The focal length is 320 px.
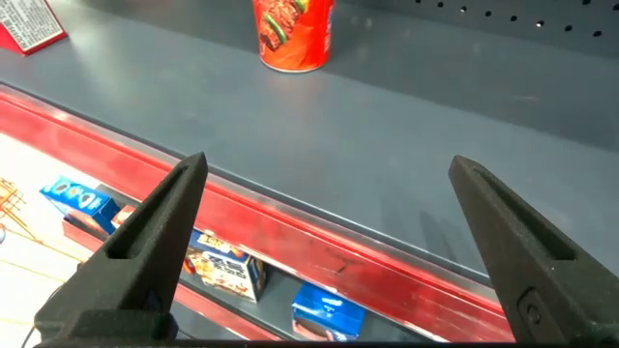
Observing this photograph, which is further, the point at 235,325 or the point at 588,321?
the point at 235,325

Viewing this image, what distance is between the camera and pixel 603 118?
22.6 centimetres

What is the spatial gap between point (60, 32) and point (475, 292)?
0.38m

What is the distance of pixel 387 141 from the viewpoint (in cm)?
21.0

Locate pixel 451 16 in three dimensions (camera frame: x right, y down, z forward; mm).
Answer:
(158, -173, 346)

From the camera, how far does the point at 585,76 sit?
258 millimetres

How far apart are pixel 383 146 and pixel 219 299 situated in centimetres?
42.1

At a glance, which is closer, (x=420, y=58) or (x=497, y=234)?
(x=497, y=234)

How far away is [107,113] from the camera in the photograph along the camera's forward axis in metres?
0.22

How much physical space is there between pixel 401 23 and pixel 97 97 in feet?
0.91

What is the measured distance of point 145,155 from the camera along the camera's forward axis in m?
0.19

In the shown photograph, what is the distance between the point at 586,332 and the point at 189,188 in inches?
4.13

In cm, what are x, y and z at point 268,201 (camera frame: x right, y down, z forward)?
(-2.2, 1.5, 17.6)

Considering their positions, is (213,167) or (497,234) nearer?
(497,234)

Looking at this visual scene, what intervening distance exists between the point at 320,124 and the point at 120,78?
163 millimetres

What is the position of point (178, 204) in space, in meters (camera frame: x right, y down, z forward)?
(-0.038, 0.009, 0.094)

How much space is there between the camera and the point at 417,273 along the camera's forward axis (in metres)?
0.16

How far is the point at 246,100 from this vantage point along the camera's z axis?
0.773ft

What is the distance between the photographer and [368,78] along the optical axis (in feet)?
0.84

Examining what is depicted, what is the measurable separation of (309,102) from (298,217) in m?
0.10

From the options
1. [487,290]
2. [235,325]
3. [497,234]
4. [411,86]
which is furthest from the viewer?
[235,325]

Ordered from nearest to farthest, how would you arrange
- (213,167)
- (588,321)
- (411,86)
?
(588,321) → (213,167) → (411,86)

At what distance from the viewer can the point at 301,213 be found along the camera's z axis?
0.569ft
